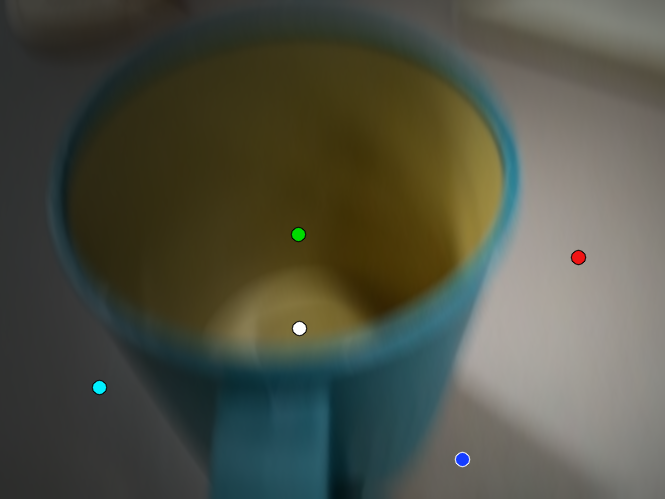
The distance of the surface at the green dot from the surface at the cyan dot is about 10.4 cm.
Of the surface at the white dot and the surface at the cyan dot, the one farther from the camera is the surface at the cyan dot.
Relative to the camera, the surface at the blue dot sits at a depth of 18.5 cm.
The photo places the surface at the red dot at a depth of 22.3 cm.
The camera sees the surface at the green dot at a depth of 17.8 cm.
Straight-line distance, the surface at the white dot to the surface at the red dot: 10.1 cm.
